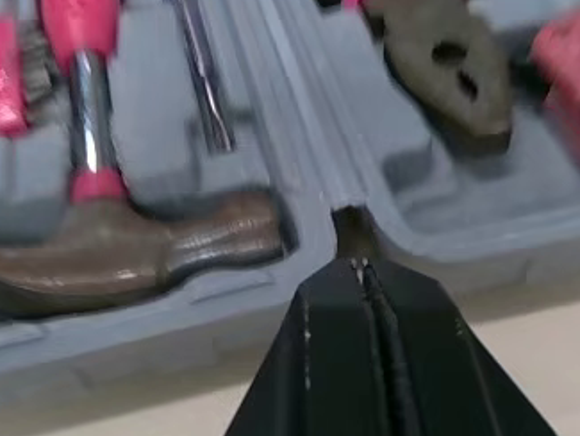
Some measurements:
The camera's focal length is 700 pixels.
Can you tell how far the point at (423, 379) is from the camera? about 66 mm
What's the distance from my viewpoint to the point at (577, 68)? about 157 mm
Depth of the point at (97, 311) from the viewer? about 136 mm
